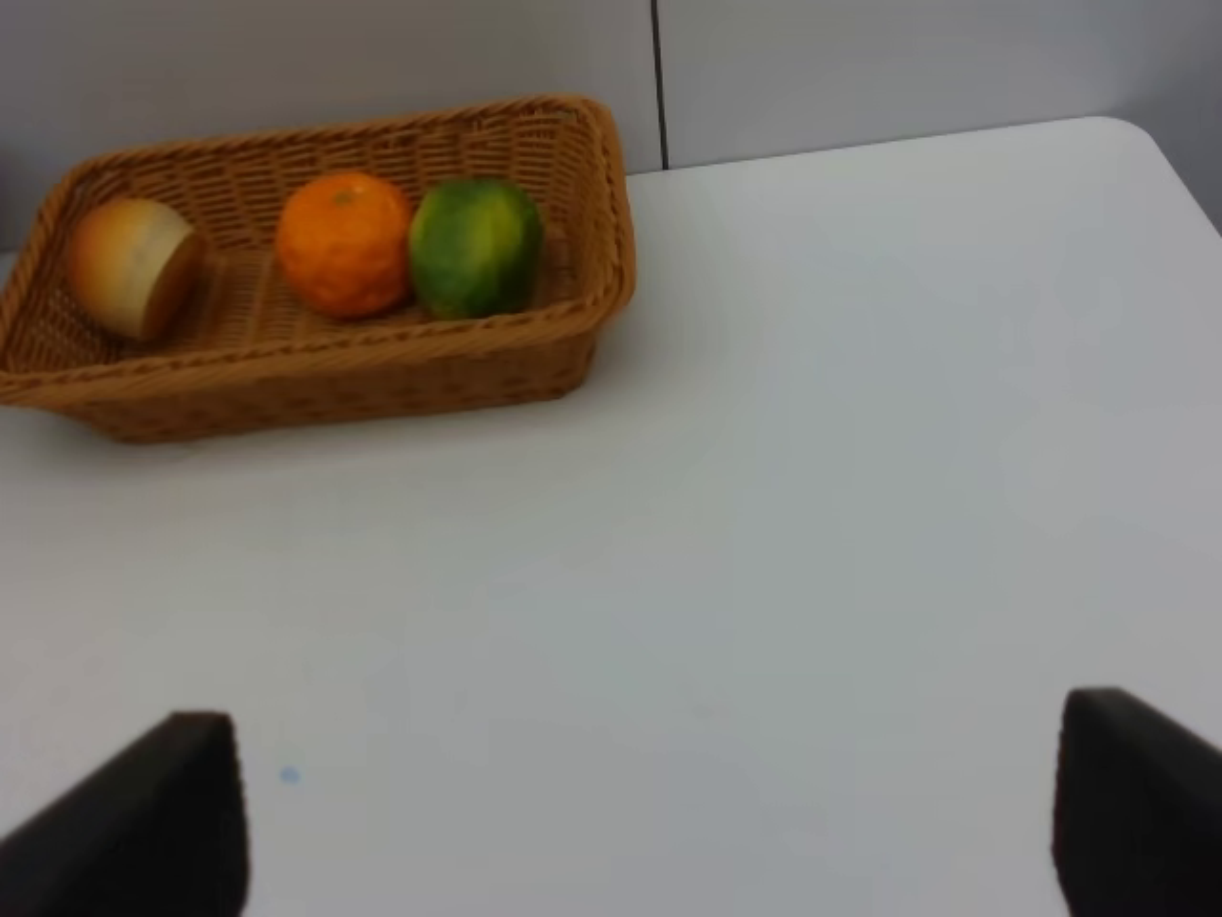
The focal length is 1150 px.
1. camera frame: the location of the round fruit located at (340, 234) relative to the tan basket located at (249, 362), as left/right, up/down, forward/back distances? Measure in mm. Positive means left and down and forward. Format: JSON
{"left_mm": -24, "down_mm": -69, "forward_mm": 65}
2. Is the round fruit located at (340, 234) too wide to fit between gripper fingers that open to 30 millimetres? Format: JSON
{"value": true}
